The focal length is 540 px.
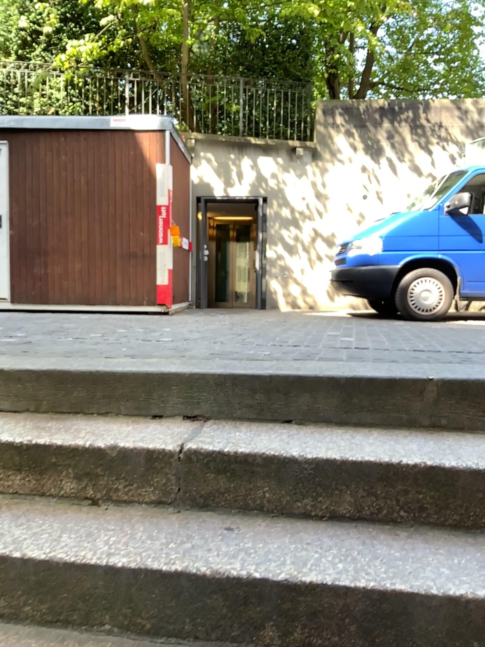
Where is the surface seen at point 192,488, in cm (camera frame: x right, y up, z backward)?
(-14, -45, -148)

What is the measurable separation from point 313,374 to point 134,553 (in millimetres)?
766

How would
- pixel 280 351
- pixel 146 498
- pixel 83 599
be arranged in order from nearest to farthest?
pixel 83 599 → pixel 146 498 → pixel 280 351

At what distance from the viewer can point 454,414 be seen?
1616 mm

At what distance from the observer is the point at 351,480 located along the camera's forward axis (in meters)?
1.39

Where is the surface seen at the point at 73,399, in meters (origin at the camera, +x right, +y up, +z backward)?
(-0.57, -0.26, -1.83)

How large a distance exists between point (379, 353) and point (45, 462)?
1.25 m

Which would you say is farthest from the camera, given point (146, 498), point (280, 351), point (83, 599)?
point (280, 351)

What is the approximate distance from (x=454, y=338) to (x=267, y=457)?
4.43 feet

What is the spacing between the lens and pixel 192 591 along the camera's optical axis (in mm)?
1165

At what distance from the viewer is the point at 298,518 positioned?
4.63 feet

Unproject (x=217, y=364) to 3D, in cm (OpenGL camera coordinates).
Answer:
(-9, -15, -195)

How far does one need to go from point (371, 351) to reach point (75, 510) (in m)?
1.25

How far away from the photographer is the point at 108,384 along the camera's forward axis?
183cm

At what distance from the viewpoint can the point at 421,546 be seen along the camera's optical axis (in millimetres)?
1255

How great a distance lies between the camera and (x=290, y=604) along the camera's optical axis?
3.71 feet

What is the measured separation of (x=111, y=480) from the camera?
151cm

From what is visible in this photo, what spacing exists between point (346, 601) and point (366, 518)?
30 centimetres

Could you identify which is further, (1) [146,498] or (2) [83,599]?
(1) [146,498]

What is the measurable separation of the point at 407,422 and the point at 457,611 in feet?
2.08

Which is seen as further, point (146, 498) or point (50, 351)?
point (50, 351)

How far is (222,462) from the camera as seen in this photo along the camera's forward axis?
1.45 m
